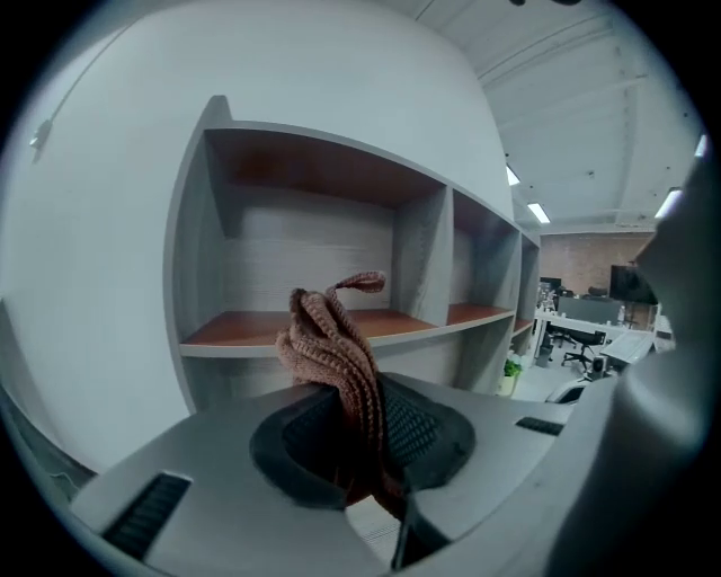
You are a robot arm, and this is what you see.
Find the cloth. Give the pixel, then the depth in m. (335, 338), 0.093 m
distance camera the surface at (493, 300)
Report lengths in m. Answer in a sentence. The camera is 0.406 m from the surface at (493, 300).
